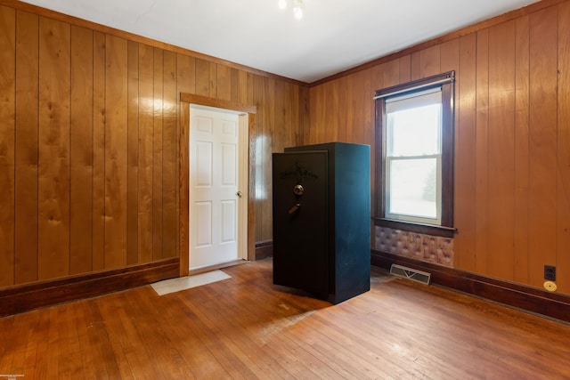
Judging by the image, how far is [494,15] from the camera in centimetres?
262

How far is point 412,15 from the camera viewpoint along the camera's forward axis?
2.64 metres

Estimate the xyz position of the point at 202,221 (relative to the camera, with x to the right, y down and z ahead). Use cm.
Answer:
(-107, 40, 371)

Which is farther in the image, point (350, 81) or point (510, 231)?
point (350, 81)

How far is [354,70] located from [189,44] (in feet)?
6.98

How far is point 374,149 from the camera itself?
3664 millimetres

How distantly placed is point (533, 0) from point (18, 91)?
4441 mm

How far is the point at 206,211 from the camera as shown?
3738 mm

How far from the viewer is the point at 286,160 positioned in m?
2.83

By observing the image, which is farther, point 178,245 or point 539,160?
point 178,245

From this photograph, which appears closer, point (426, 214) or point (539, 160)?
point (539, 160)

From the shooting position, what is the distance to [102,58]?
2.82 metres

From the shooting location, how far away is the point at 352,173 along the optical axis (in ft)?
9.03

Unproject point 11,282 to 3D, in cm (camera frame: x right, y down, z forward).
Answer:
(-234, 79, 244)

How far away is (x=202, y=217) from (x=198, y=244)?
35 cm

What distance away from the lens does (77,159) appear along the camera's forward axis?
2725 millimetres

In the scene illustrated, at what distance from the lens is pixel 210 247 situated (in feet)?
12.5

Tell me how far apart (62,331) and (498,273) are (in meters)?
3.74

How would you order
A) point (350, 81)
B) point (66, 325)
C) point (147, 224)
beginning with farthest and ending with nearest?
point (350, 81), point (147, 224), point (66, 325)

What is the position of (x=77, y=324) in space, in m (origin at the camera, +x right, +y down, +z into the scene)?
(-1.66, 1.07, 2.28)

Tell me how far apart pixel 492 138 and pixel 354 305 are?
2.04 metres

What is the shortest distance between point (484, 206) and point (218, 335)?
8.77ft

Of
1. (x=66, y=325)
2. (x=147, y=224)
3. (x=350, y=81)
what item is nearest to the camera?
(x=66, y=325)
